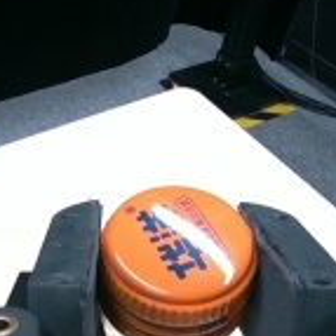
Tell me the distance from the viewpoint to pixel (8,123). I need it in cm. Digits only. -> 140.8
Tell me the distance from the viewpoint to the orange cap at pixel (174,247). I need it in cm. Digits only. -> 8.7
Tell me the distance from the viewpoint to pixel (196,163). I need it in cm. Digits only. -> 58.9
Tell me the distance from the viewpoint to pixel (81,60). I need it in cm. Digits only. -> 144.4
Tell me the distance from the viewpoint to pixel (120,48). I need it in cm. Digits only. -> 154.1
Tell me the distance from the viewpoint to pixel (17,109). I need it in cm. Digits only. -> 145.9
